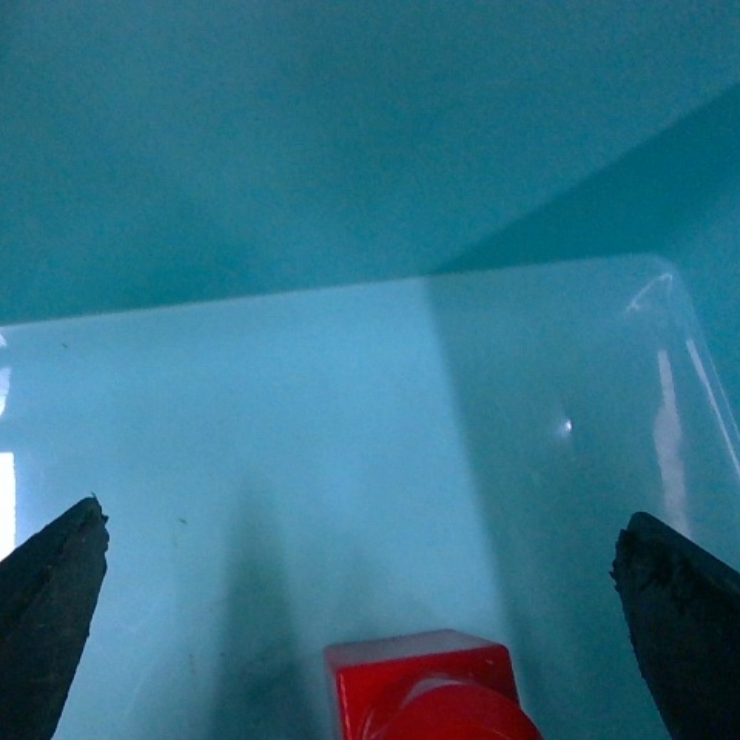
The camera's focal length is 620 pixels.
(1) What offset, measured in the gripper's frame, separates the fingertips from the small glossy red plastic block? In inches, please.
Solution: 0.4 inches to the right, then 0.8 inches down, then 0.6 inches back
